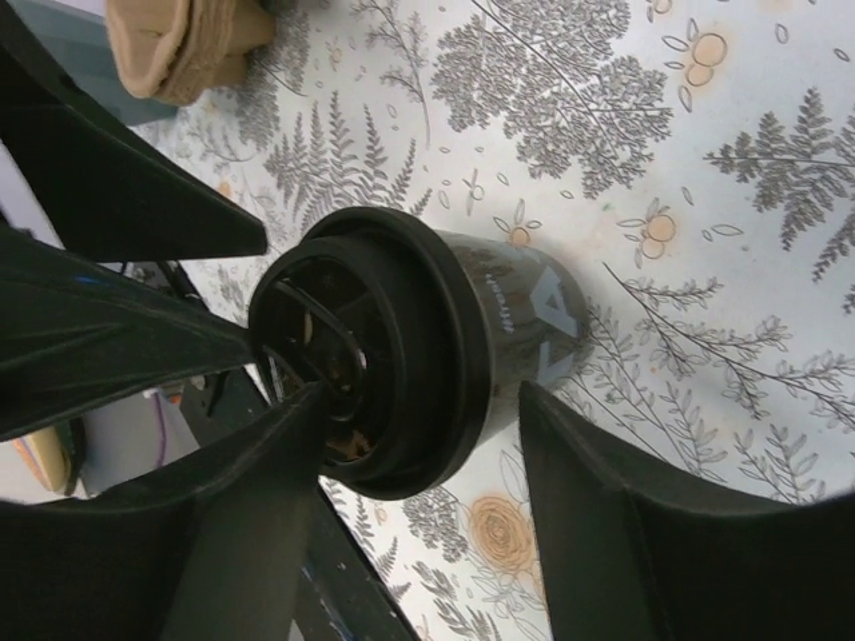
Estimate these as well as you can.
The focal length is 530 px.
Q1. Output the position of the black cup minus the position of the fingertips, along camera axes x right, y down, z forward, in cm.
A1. (0.0, -1.9, -1.5)

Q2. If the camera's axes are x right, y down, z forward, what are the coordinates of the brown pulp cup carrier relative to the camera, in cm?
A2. (-14.2, -15.7, 29.3)

